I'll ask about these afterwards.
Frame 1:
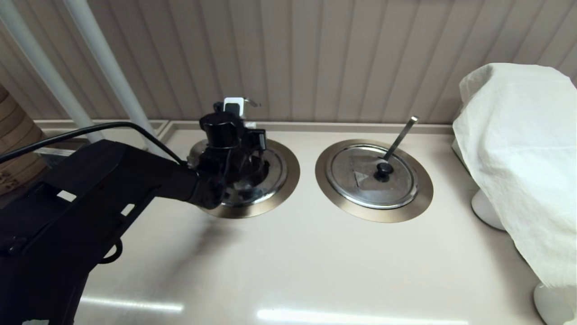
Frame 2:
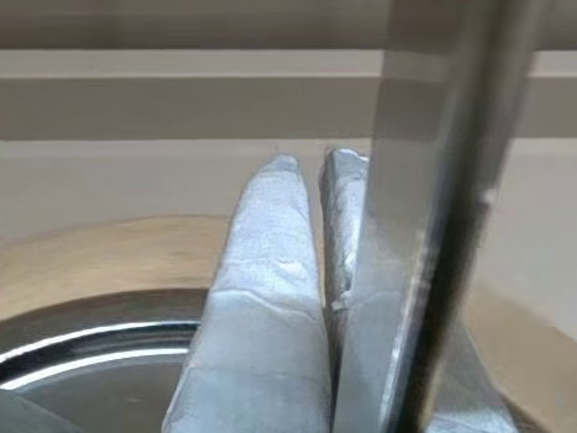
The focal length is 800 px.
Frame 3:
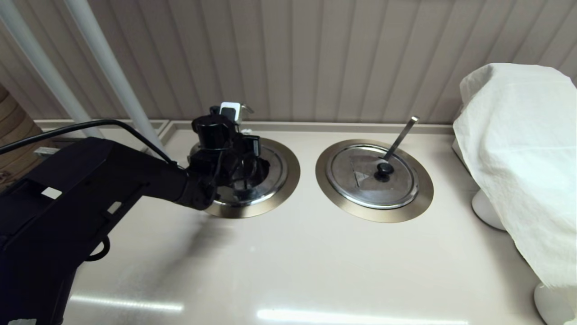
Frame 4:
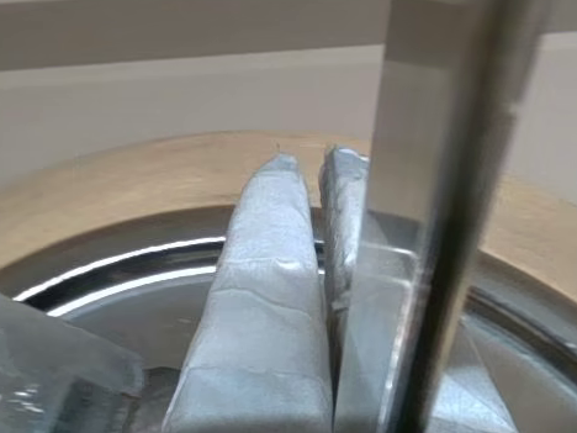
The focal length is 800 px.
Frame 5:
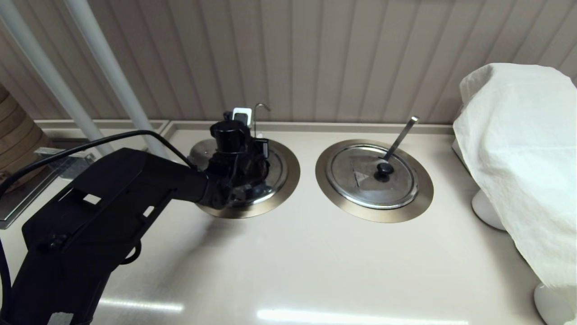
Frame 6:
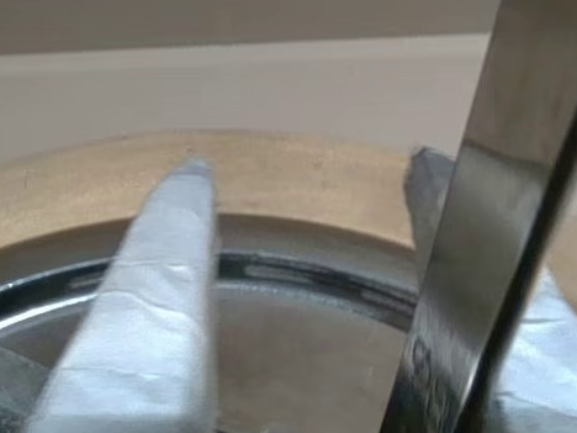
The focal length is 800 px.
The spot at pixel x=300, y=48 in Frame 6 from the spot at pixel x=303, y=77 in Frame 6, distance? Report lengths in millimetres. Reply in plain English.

I'd say 12 mm.

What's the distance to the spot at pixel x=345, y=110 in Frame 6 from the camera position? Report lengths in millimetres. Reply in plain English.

Looks like 241 mm.

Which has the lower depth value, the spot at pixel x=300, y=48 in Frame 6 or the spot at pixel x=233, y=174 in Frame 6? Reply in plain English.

The spot at pixel x=233, y=174 in Frame 6 sits closer.

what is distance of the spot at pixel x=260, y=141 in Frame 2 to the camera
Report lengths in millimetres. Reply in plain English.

I'd say 291 mm.

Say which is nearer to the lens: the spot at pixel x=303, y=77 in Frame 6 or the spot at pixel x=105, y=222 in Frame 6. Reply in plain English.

the spot at pixel x=105, y=222 in Frame 6

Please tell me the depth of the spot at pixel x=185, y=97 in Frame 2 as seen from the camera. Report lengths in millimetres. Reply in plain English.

The spot at pixel x=185, y=97 in Frame 2 sits about 277 mm away.

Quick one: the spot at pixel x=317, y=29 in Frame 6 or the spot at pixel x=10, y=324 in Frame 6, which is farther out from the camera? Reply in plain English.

The spot at pixel x=317, y=29 in Frame 6 is more distant.

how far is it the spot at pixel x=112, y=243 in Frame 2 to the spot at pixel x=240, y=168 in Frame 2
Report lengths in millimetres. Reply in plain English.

Straight line: 58 mm.

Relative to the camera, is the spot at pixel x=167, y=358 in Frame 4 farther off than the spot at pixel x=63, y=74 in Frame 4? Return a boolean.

False

